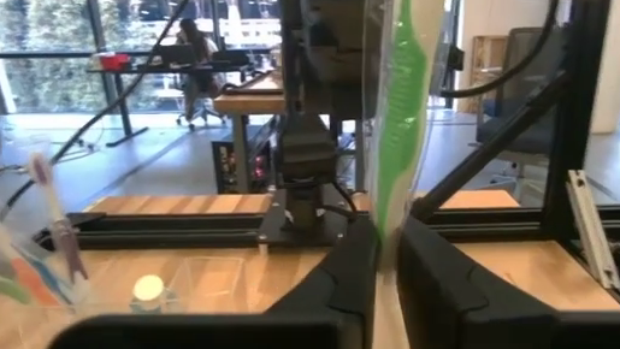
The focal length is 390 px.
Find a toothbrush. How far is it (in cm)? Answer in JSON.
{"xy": [40, 169], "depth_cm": 31.8}
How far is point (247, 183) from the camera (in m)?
2.006
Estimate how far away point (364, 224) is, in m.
0.099
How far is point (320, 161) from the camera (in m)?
0.507
